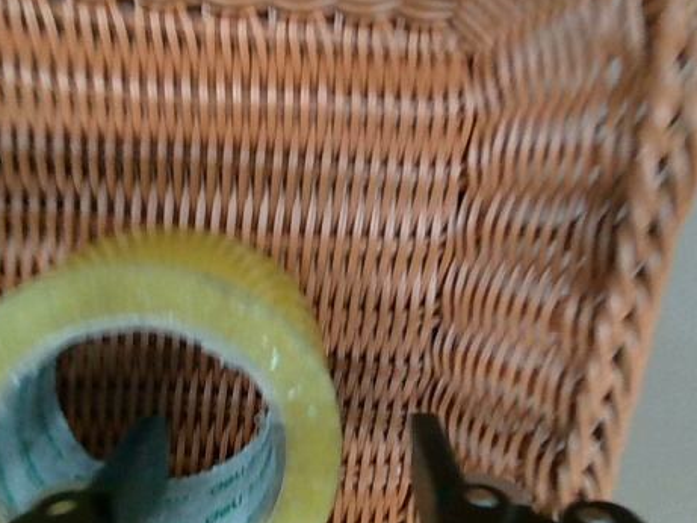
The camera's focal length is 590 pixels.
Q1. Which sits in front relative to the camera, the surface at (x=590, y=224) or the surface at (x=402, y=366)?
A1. the surface at (x=590, y=224)

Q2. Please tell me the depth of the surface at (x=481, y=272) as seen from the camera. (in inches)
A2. 7.3in

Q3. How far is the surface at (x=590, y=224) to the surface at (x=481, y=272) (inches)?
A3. 1.6in

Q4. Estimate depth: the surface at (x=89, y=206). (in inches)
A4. 7.0in

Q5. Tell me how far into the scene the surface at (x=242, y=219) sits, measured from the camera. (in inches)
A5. 7.3in

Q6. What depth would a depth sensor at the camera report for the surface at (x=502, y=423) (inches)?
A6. 7.2in

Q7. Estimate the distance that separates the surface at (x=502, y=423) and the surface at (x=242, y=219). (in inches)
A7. 4.0in

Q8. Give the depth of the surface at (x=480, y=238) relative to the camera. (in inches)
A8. 7.3in

